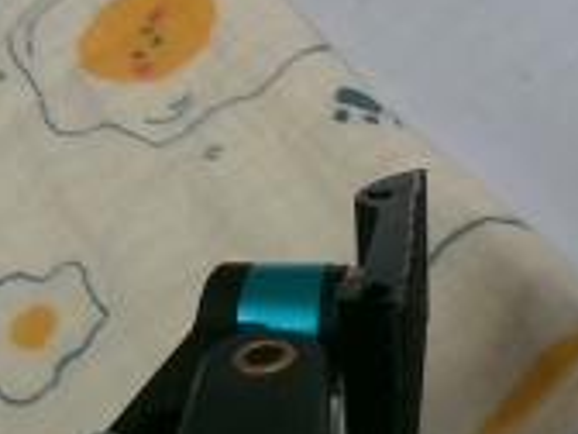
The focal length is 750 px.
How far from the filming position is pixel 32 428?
15.2 cm

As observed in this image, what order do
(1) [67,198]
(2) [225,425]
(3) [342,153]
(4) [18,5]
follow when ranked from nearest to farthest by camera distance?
(2) [225,425]
(3) [342,153]
(1) [67,198]
(4) [18,5]

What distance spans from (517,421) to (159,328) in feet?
0.235

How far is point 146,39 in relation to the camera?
20.4 cm

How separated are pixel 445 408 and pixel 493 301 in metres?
0.021

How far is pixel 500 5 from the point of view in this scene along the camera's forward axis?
0.557ft

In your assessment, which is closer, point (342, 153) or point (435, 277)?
point (435, 277)

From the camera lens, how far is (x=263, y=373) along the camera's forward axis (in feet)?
0.221

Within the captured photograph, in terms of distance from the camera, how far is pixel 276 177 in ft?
0.539

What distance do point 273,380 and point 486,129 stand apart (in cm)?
10.1

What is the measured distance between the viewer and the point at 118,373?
15.2 cm

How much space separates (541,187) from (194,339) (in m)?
0.086

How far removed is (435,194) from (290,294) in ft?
0.239

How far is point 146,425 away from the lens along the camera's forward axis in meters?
0.072

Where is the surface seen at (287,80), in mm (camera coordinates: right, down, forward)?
(0, -32, 179)

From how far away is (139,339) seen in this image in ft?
0.505

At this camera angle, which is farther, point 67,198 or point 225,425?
point 67,198

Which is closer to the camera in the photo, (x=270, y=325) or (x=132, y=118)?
(x=270, y=325)

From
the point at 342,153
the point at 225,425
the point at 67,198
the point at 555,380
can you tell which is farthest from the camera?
the point at 67,198

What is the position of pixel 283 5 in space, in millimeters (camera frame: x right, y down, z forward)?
(-1, -54, 194)

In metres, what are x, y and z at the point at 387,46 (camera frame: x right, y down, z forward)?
(0.023, -0.040, 0.175)

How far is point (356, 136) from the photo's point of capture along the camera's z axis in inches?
6.42
